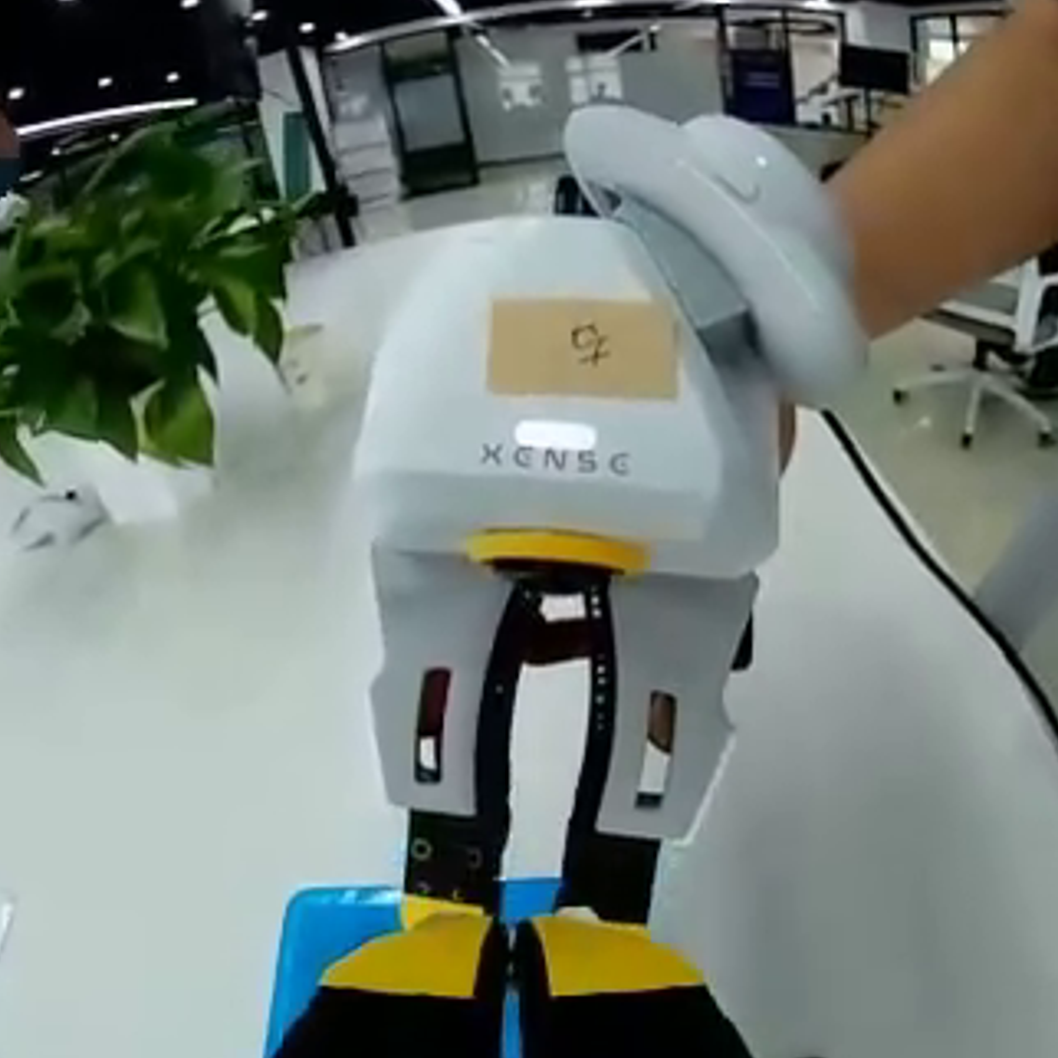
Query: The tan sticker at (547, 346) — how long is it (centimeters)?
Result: Roughly 2.6 centimetres at its longest.
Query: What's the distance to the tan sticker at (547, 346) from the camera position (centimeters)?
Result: Maybe 9.1 centimetres.
